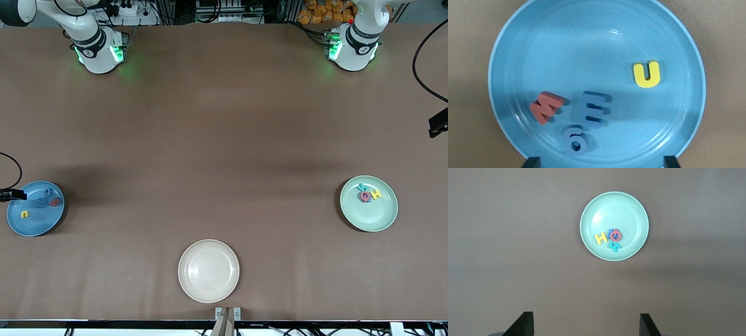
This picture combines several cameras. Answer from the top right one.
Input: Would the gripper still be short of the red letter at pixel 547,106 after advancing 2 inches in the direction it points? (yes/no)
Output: yes
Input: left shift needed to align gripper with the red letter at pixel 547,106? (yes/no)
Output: yes
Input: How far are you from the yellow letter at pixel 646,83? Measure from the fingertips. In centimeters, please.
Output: 9.4 centimeters.
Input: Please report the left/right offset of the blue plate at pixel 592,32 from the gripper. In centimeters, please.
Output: Should be 1.3 centimeters left.
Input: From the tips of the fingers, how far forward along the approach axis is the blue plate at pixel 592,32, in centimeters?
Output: 7.9 centimeters forward.
